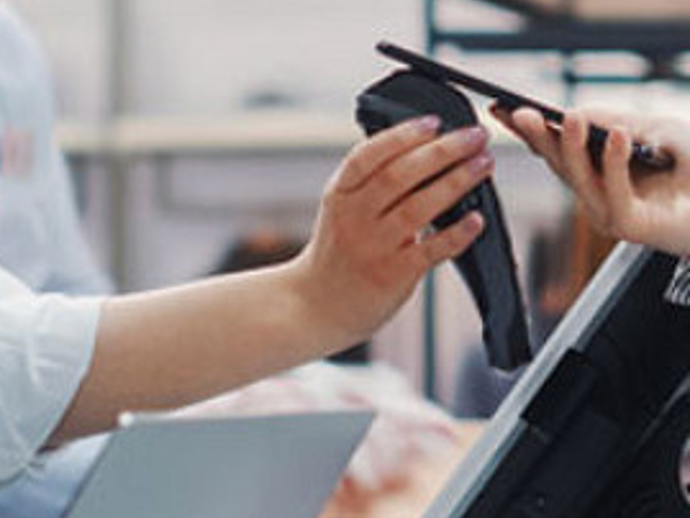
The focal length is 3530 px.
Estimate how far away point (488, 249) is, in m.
1.895
